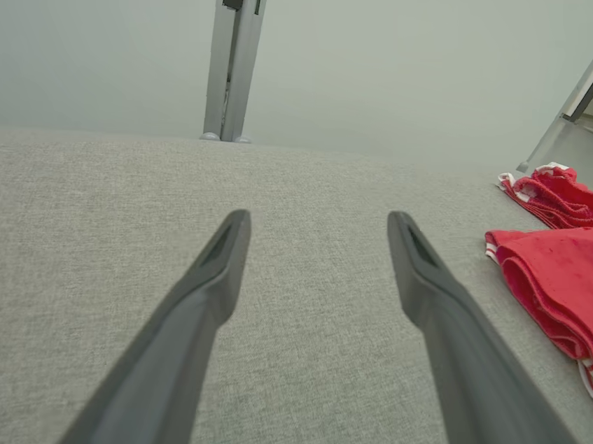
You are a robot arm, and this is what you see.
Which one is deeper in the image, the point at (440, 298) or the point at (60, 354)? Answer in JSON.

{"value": "point at (60, 354)"}

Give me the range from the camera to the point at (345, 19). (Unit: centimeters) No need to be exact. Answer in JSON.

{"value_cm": 61}

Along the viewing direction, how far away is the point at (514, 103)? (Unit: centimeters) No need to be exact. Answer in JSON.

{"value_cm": 89}

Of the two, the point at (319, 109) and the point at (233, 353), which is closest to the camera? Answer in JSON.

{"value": "point at (233, 353)"}

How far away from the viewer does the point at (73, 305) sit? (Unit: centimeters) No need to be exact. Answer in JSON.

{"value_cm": 18}

